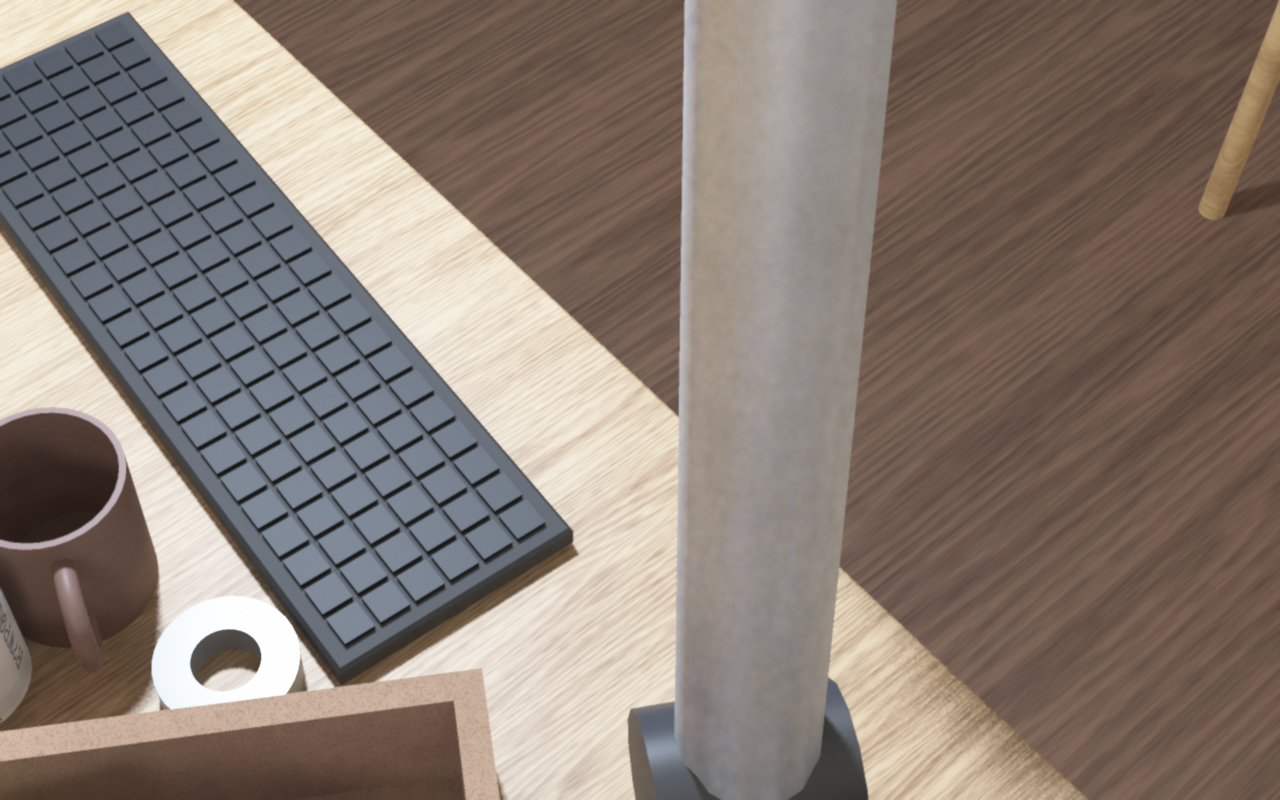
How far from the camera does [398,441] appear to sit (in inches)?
37.71

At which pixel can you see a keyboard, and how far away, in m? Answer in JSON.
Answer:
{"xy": [257, 353], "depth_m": 0.986}

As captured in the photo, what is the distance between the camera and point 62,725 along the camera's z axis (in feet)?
2.626

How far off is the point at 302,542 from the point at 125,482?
0.316ft

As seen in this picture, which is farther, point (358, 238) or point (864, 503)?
point (864, 503)

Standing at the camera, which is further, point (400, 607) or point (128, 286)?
point (128, 286)

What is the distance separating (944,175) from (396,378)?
4.100ft

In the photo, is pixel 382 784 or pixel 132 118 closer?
pixel 382 784

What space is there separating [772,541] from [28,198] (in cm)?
57.6

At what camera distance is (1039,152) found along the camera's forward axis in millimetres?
2151

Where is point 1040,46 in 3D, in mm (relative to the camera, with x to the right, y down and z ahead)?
(455, -402, 2248)

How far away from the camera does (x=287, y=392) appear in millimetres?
973

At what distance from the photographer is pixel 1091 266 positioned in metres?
2.058

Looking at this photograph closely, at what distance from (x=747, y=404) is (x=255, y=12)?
178.0cm

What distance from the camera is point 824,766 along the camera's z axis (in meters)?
0.729

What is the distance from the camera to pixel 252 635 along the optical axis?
35.06 inches

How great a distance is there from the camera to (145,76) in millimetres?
1096

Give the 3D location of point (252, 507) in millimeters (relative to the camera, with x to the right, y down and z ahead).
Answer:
(-183, 51, 933)
